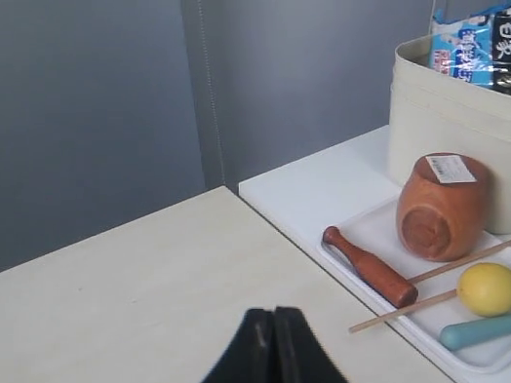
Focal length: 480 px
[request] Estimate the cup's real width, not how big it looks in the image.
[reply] It measures about 10.1 cm.
